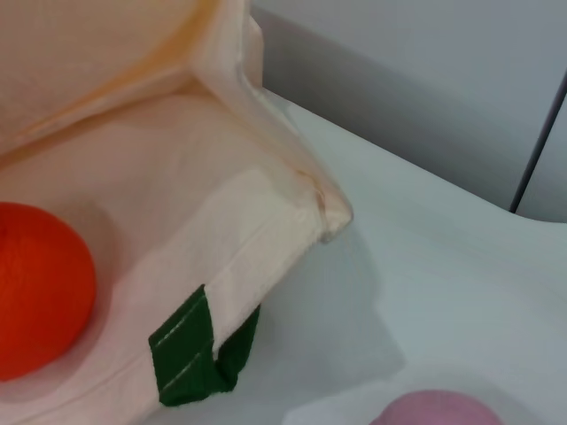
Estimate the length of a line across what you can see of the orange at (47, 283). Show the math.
True size ≈ 7.2 cm
Opposite edges: (47, 213), (47, 363)
Size in pixels = 363 − 213 = 150 px
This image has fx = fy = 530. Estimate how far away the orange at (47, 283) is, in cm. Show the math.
Distance from the camera = focal length × true size / size in pixels = 530 × 7.2 / 150 = 25.4 cm
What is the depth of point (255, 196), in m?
0.23
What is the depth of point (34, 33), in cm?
25.9
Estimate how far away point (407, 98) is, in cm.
34.2
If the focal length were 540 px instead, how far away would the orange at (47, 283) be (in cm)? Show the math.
Distance from the camera = focal length × true size / size in pixels = 540 × 7.2 / 150 = 25.9 cm
